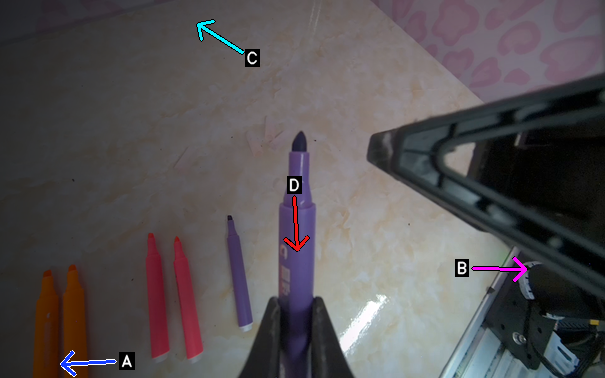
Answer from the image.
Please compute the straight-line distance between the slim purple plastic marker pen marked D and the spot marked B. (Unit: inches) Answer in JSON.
{"estimate_in": 16.6}
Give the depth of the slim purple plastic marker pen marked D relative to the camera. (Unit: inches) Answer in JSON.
{"estimate_in": 2.8}
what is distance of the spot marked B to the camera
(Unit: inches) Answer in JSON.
{"estimate_in": 12.1}
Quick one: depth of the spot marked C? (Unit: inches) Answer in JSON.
{"estimate_in": 15.7}
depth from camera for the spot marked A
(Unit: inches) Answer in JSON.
{"estimate_in": 8.0}
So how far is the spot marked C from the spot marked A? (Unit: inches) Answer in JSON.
{"estimate_in": 19.2}
